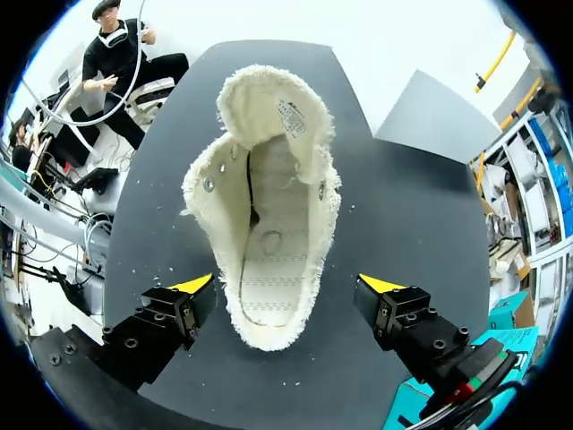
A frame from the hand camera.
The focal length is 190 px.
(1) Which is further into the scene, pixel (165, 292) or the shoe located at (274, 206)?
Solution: It's the shoe located at (274, 206).
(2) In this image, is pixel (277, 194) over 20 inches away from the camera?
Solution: No.
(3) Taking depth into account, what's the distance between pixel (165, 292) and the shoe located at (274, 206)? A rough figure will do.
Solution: Roughly 14 centimetres.
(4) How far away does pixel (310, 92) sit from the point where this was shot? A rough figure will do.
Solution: 9 centimetres from the camera.
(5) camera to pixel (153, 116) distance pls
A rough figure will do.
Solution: 114 centimetres, roughly.
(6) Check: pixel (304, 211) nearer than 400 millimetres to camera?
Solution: Yes.
